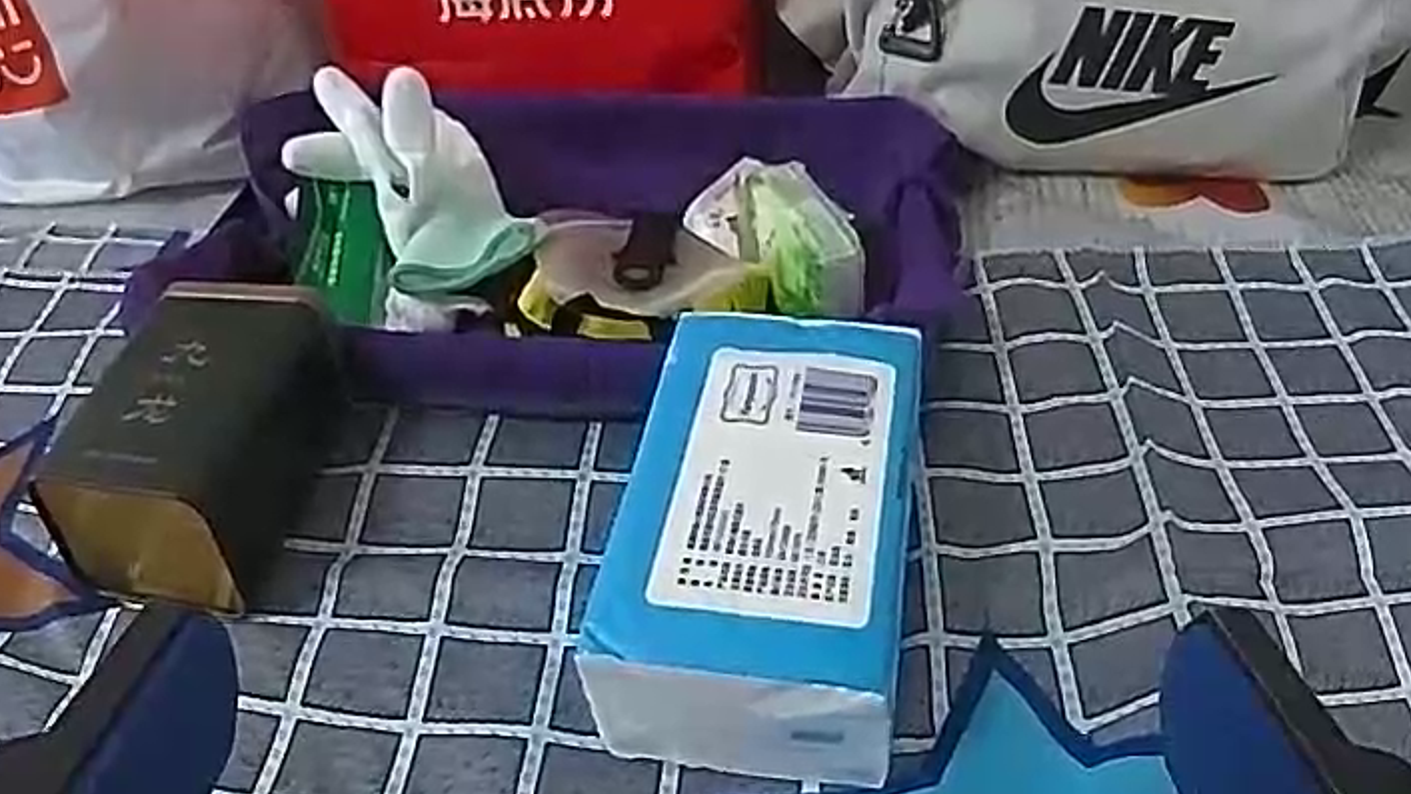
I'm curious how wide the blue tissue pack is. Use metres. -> The breadth of the blue tissue pack is about 0.089 m.
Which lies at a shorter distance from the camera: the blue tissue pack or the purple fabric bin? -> In the depth comparison of the blue tissue pack and the purple fabric bin, the closer one is the blue tissue pack.
